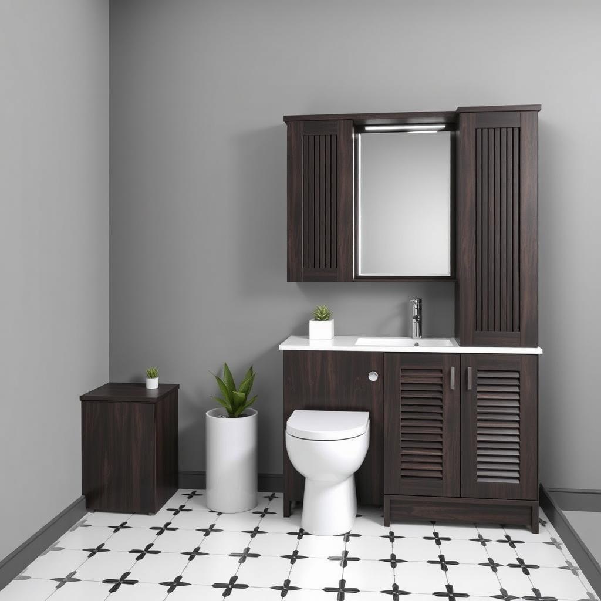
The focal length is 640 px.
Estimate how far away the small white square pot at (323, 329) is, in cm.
314.1
